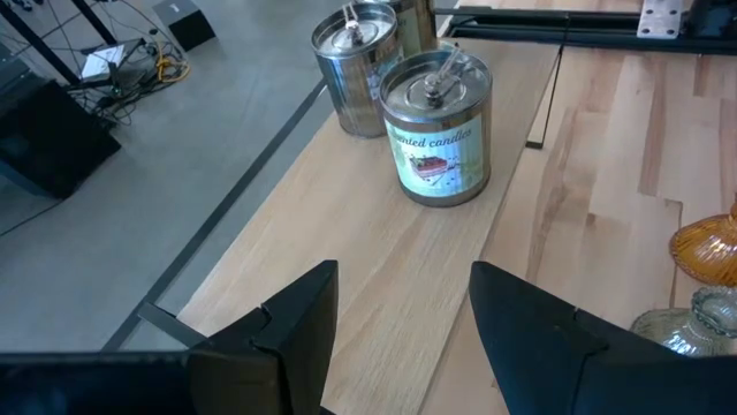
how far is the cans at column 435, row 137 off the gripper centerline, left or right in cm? 3 cm right
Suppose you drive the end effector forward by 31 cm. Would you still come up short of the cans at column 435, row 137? no
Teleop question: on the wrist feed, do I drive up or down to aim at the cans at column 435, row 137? up
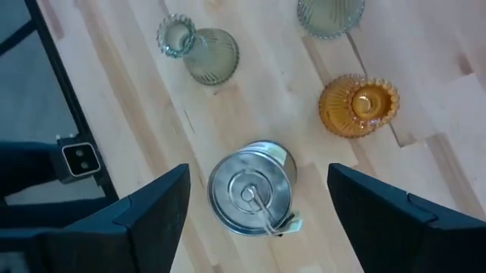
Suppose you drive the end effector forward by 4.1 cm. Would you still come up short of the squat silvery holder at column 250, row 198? yes
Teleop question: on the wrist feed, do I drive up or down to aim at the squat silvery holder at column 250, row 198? down
